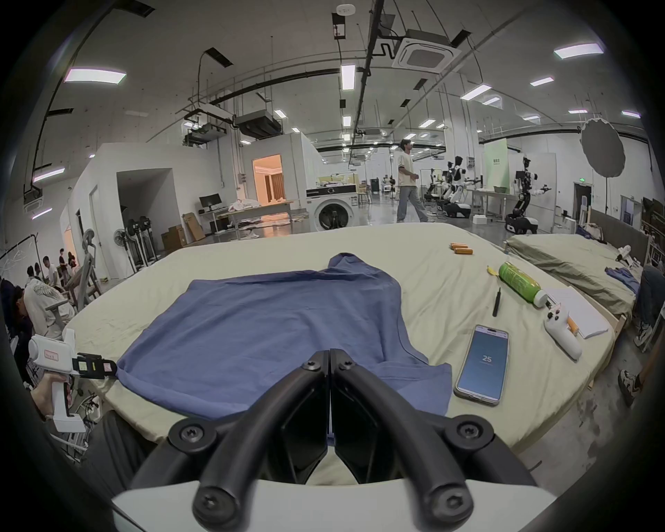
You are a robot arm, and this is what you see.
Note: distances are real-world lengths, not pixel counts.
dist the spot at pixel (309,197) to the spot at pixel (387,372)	2.18 meters
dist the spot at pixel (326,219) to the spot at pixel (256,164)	6.22 meters
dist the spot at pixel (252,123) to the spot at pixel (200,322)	6.58 meters
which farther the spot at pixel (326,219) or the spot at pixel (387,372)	the spot at pixel (326,219)
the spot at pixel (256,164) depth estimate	6.66 meters
